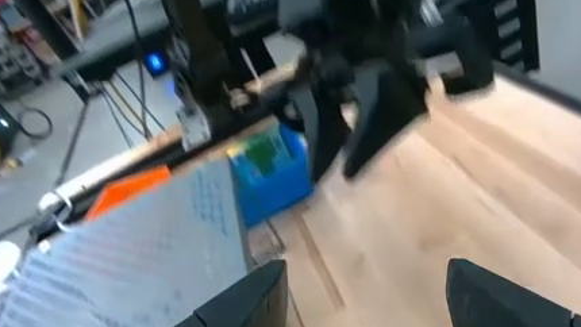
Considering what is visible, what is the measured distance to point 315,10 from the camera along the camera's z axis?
0.979ft

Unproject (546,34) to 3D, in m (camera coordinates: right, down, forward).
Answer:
(1.302, -0.658, 2.159)

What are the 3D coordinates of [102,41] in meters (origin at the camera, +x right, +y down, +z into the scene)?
(-0.466, -0.302, 1.160)

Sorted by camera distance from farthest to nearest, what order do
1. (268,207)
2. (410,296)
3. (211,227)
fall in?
(268,207) > (410,296) > (211,227)

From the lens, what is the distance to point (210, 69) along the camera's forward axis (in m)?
0.693

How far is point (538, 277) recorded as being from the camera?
0.329 metres

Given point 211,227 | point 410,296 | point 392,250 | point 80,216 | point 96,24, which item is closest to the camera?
point 211,227

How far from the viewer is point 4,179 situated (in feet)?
13.520

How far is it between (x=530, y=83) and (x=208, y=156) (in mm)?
494

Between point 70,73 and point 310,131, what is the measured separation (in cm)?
96.5

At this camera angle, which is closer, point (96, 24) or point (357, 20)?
point (357, 20)

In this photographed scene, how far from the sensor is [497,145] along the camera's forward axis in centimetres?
46.8

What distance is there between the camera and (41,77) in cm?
596.6

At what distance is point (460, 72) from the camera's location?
0.948 ft

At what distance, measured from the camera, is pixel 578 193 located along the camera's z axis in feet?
1.223

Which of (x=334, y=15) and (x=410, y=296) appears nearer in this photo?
(x=334, y=15)

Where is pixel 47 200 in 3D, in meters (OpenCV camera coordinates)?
(-0.445, 0.070, 0.842)

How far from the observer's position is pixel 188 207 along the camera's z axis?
37.5 centimetres

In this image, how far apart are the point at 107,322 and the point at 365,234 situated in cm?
25.5

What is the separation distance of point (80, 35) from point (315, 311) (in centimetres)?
114.0

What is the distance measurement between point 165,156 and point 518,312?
77.6 cm

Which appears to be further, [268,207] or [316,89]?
[268,207]

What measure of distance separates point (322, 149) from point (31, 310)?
0.265 m
